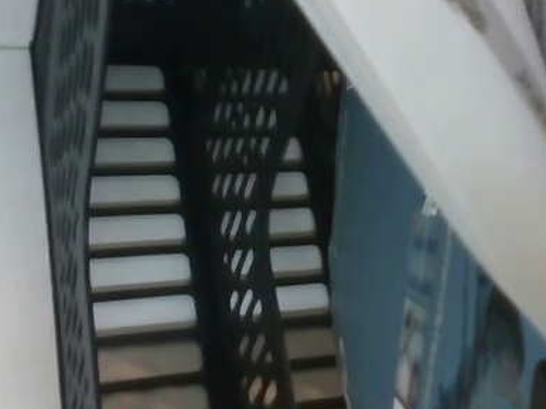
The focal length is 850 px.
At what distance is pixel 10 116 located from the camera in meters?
0.520

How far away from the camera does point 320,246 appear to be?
520mm

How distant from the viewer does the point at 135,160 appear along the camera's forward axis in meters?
0.527

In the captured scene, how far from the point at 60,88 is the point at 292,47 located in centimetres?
11.9

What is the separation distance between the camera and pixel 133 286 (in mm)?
490

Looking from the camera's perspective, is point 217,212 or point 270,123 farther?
point 217,212

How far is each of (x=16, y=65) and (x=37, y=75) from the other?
2.9cm

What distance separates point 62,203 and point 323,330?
0.546 ft

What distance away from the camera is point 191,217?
0.520 m

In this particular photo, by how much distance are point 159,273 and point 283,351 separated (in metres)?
0.120

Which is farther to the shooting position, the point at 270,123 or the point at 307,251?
the point at 307,251

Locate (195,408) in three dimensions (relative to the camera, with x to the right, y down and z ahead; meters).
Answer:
(-0.041, 0.109, 0.459)

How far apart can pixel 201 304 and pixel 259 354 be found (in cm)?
7.1

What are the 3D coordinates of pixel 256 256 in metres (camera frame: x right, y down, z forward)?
(-0.008, 0.027, 0.436)

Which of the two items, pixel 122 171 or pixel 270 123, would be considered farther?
pixel 122 171

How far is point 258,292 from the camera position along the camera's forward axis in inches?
17.15

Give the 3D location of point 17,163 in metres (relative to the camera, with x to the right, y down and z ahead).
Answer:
(-0.149, -0.024, 0.510)

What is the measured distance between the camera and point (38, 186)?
0.507 metres

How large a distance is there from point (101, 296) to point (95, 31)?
0.202 metres

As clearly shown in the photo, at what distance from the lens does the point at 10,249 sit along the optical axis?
0.488 metres

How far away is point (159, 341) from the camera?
477 mm
